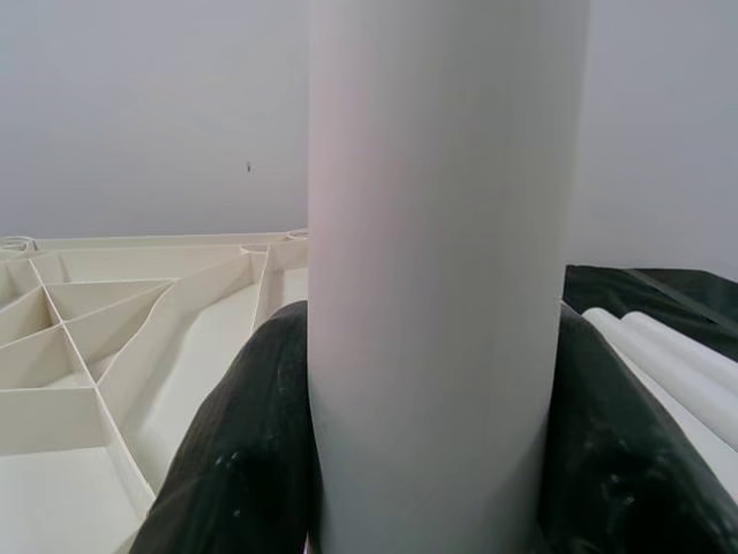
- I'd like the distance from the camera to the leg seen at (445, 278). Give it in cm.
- The leg seen at (445, 278) sits about 5 cm away.
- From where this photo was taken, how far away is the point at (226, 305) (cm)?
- Roughly 38 cm from the viewpoint.
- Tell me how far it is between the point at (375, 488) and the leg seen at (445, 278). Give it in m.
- Roughly 0.03 m.
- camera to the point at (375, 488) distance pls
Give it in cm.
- Around 6 cm.
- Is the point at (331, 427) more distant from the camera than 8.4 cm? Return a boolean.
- False
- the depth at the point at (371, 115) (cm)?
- Looks like 6 cm.
